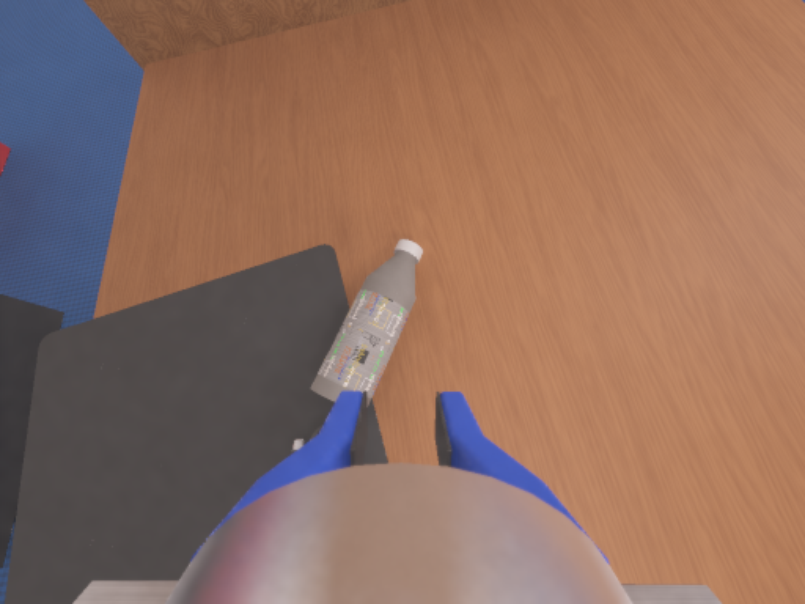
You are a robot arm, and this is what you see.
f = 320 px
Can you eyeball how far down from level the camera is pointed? approximately 69 deg
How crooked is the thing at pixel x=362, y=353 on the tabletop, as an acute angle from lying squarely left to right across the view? approximately 66 deg
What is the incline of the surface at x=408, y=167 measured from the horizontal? approximately 0 deg
